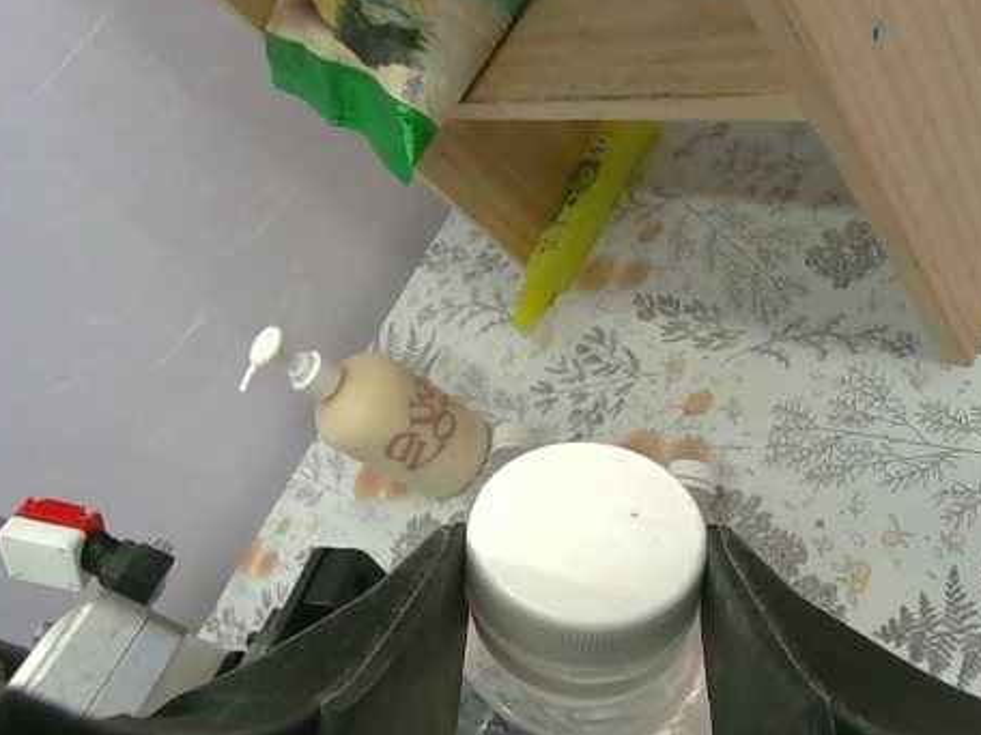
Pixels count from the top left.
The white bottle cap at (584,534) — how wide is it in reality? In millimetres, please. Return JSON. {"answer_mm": 34}
